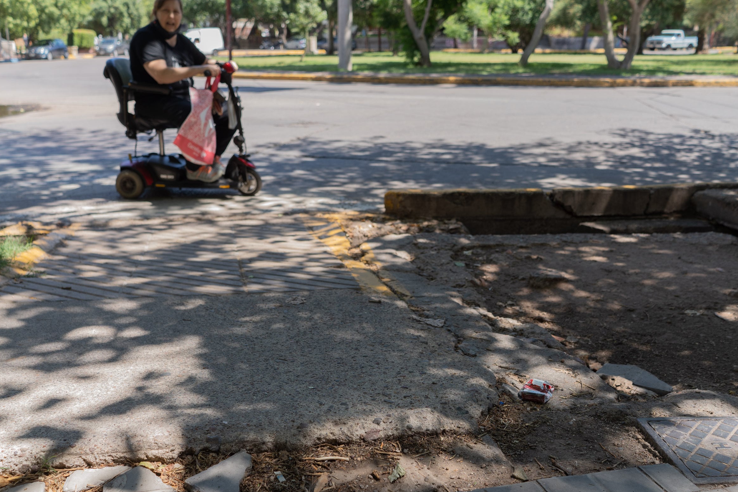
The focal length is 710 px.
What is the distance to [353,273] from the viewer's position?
4.62 m

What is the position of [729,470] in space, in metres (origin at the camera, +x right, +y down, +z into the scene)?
(1.27, 0.79, 2.49)

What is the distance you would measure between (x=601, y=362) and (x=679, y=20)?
48636 millimetres

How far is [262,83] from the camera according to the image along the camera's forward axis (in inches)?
845

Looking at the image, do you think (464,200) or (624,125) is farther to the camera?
(624,125)

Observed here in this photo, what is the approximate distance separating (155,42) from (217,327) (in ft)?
11.6

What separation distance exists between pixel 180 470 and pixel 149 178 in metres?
4.70

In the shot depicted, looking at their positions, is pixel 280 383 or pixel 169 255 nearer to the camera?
pixel 280 383

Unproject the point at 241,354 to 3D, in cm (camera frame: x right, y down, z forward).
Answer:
(-59, 51, 330)

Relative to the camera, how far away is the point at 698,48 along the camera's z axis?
4605 cm

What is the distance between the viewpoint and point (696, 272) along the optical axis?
5050 millimetres

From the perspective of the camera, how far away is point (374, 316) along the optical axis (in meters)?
3.80

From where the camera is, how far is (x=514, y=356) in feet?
11.3

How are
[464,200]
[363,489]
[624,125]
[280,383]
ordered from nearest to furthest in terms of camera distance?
[363,489] < [280,383] < [464,200] < [624,125]

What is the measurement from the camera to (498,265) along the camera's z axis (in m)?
5.12

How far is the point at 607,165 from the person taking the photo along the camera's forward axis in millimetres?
8515

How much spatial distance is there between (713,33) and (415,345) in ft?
198

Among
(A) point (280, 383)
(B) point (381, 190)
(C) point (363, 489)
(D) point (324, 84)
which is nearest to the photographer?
(C) point (363, 489)

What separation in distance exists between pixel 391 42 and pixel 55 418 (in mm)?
50830

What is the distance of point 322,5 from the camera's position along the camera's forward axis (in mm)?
44395

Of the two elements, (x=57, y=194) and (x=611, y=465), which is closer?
(x=611, y=465)

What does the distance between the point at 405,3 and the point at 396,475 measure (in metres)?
24.2

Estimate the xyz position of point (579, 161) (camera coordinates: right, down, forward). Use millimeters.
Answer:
(2584, -1031, 8759)
